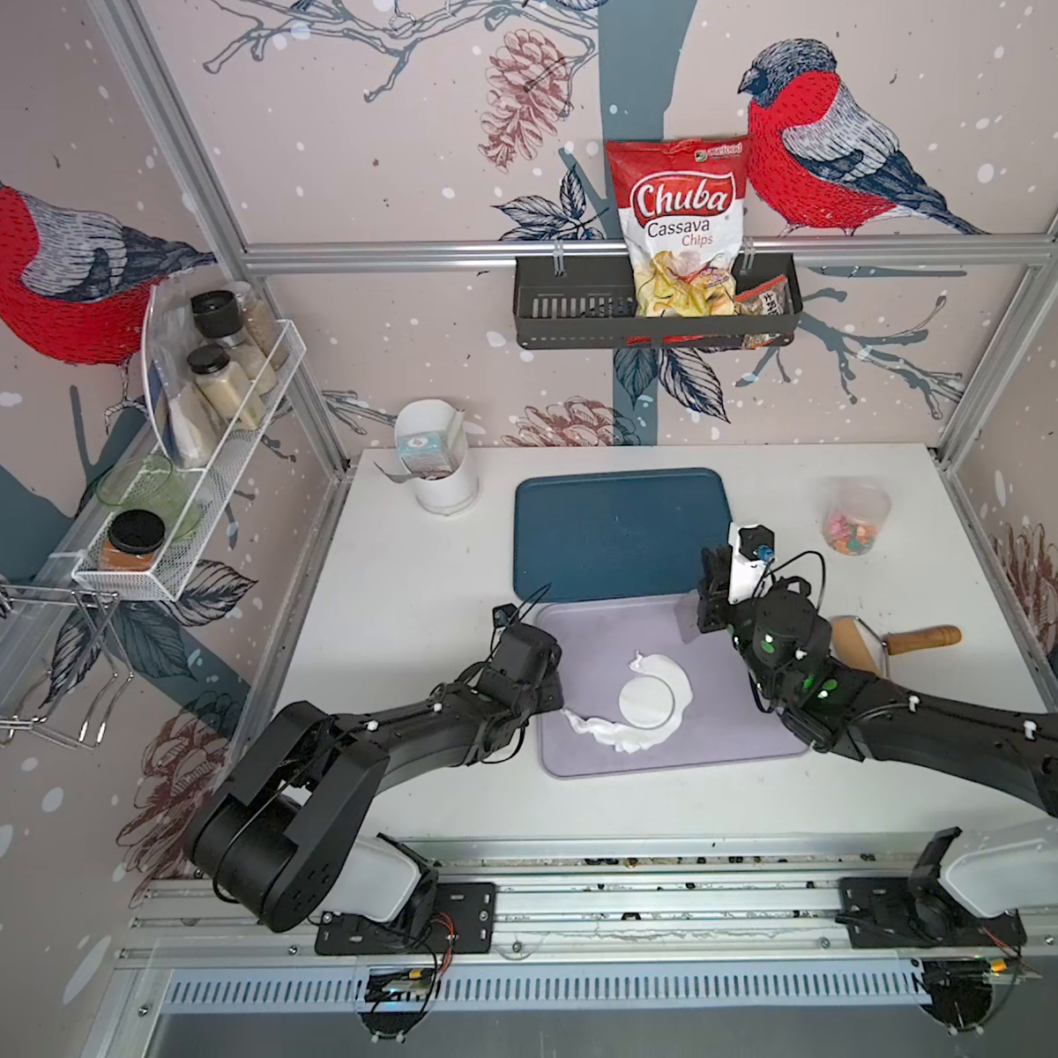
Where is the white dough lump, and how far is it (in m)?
(629, 738), 0.868 m
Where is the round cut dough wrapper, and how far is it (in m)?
(646, 702), 0.911 m
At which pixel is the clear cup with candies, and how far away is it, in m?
(854, 513), 1.038 m
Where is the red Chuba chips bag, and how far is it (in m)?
(680, 201), 0.805 m
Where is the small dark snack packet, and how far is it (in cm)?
(771, 297), 87.2 cm
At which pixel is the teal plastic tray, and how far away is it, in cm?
(582, 536), 109.7 cm
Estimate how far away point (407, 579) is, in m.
1.046
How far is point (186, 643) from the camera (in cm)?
85.3
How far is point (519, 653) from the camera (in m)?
0.719
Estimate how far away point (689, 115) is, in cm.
84.2
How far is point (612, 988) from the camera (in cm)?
70.3
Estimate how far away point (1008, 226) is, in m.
0.938
